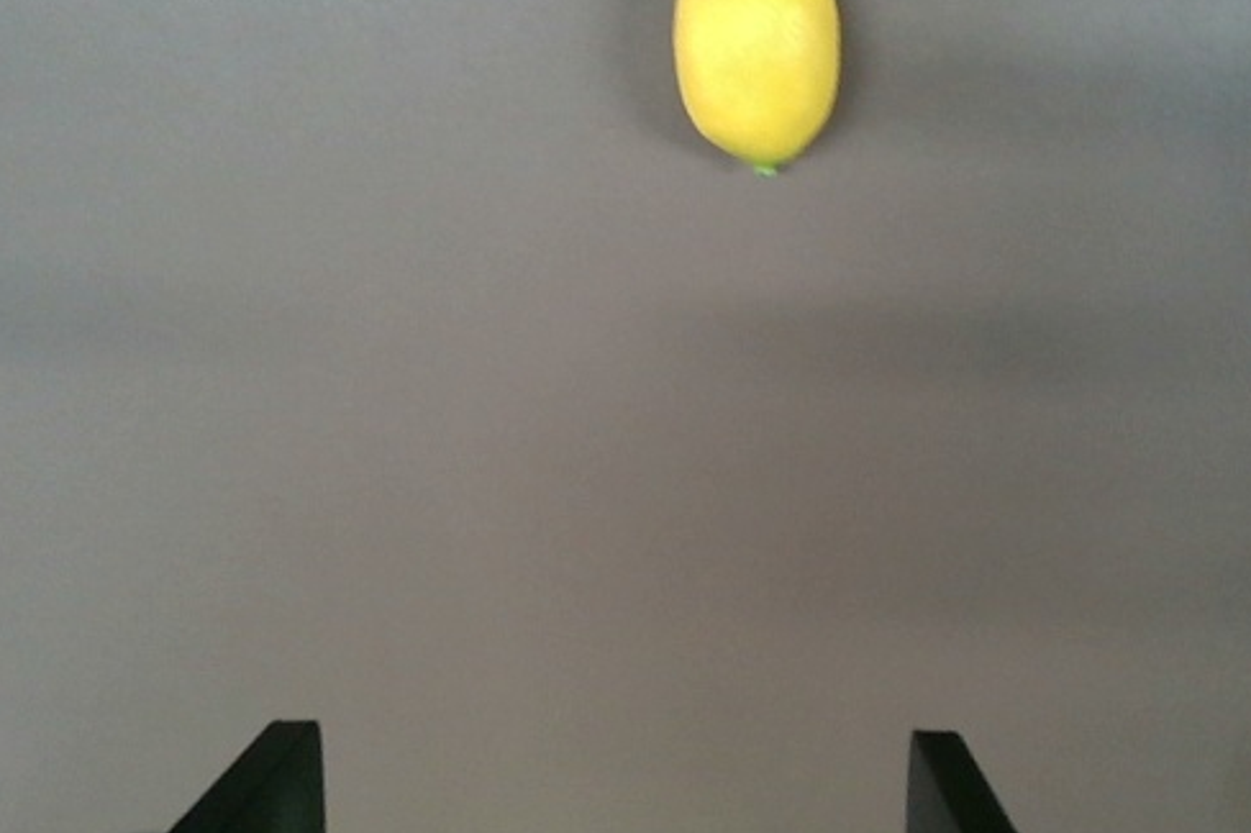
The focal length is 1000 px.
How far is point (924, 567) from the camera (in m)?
0.504
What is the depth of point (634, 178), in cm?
43.1
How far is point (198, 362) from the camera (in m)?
0.464
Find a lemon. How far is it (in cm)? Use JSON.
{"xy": [754, 47], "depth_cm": 35.5}
